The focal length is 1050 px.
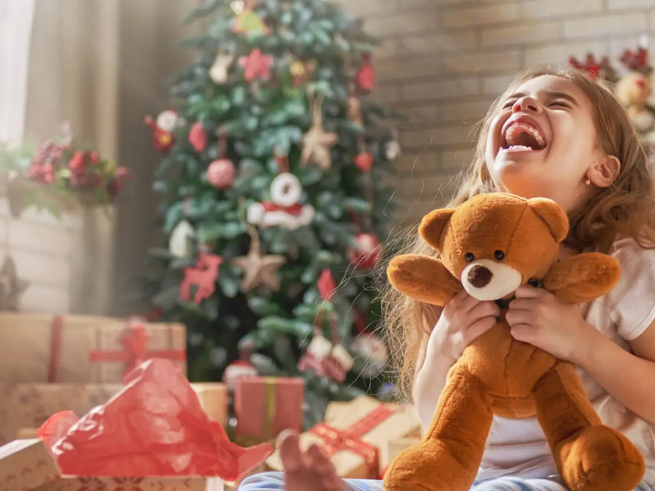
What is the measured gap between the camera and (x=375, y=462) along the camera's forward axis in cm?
259

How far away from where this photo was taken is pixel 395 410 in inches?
107

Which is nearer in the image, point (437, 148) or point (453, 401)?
point (453, 401)

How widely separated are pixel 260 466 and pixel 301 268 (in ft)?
2.70

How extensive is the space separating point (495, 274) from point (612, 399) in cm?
25

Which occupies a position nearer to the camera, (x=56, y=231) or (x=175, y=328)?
(x=175, y=328)

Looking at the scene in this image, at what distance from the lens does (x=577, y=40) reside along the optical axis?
149 inches

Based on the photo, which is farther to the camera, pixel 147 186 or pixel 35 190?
pixel 147 186

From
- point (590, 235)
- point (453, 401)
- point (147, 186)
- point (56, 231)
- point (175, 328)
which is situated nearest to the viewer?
point (453, 401)

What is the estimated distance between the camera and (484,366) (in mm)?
1136

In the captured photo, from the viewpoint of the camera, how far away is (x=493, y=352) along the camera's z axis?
114 cm

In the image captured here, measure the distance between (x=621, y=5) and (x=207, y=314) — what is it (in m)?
1.80

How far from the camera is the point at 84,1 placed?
151 inches

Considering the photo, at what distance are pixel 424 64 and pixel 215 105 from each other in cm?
94

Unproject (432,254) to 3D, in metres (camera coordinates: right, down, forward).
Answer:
(0.15, 0.01, 1.50)

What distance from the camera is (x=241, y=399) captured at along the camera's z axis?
273 cm

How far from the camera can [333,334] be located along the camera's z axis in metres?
3.27

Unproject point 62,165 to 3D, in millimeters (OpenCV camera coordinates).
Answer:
(-816, -245, 3243)

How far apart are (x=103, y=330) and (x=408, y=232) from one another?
147 centimetres

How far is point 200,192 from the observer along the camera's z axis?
3.52 m

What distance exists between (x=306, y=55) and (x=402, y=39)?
703mm

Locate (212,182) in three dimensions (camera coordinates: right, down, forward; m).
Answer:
(-0.37, -0.21, 3.43)

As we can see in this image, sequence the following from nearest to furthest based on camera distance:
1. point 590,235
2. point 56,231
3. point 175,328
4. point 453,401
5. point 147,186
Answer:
1. point 453,401
2. point 590,235
3. point 175,328
4. point 56,231
5. point 147,186
